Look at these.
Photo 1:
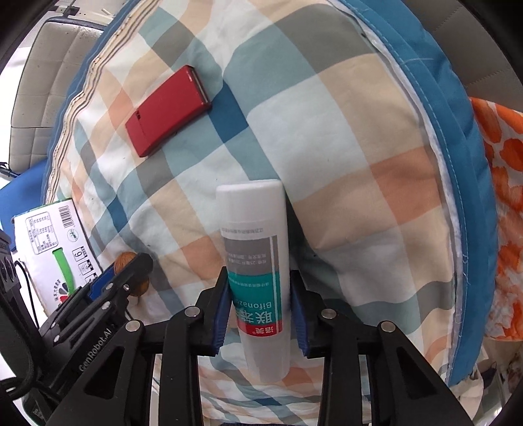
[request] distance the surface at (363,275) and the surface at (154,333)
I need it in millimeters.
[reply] 101 mm
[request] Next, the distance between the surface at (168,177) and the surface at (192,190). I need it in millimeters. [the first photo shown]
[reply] 20 mm
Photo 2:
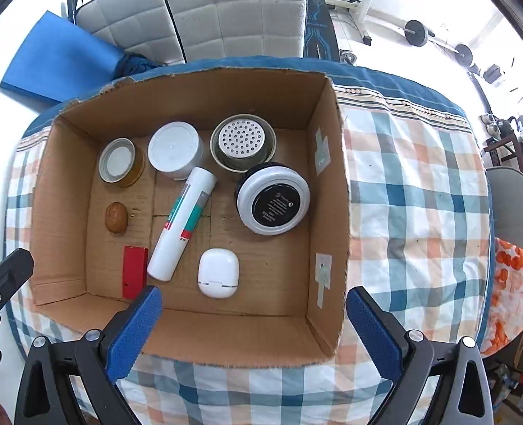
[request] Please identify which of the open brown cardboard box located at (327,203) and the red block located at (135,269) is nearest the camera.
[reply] The open brown cardboard box
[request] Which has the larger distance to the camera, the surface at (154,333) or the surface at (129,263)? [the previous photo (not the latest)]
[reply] The surface at (129,263)
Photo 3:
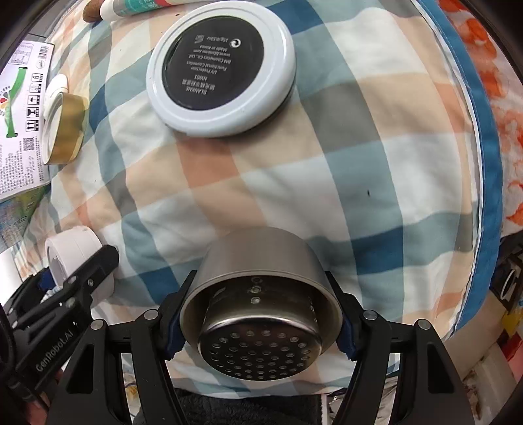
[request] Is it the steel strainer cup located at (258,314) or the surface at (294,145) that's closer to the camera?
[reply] The steel strainer cup located at (258,314)
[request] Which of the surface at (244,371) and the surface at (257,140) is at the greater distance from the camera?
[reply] The surface at (257,140)
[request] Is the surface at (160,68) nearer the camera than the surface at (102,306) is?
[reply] Yep
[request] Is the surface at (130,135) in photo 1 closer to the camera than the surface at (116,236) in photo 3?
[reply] Yep
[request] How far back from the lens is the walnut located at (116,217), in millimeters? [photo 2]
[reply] 213 mm
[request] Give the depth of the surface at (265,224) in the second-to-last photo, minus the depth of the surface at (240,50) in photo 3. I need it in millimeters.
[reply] 138 mm
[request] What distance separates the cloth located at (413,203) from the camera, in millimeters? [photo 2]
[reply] 238 mm
